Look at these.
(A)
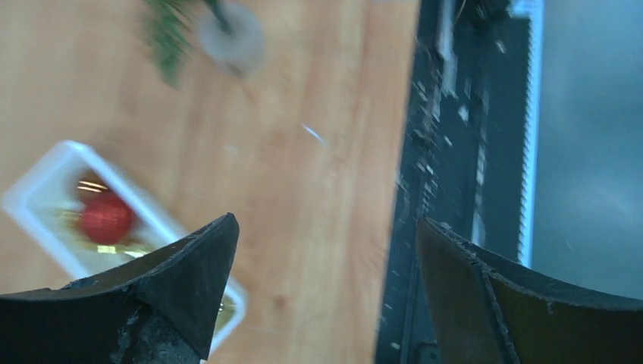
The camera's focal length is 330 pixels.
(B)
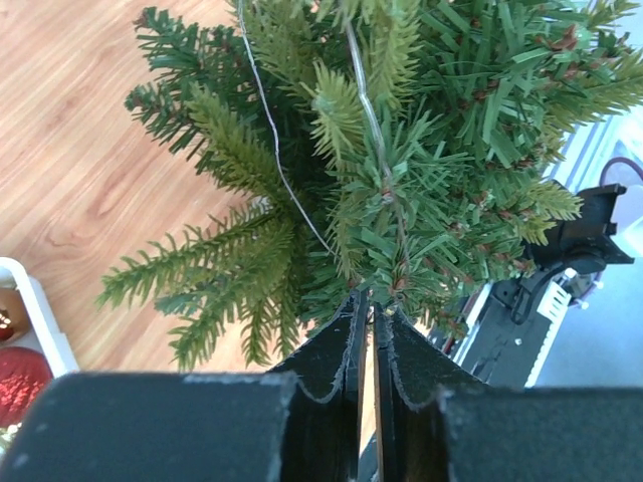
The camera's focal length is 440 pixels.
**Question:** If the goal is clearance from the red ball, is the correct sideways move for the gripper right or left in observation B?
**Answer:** right

